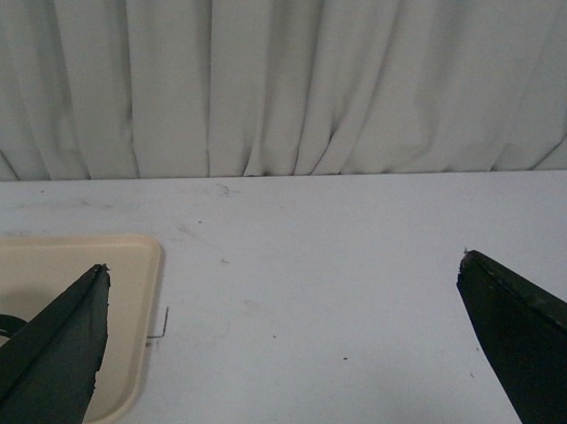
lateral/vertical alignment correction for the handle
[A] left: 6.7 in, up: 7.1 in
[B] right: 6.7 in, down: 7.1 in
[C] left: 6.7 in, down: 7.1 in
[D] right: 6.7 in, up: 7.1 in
[C] left: 6.7 in, down: 7.1 in

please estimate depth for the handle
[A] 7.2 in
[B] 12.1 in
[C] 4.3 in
[B] 12.1 in

